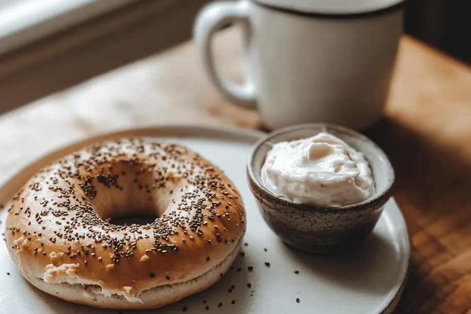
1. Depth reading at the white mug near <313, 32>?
49.1 cm.
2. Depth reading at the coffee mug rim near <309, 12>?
48.3 cm.
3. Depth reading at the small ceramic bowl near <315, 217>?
42.5 cm.
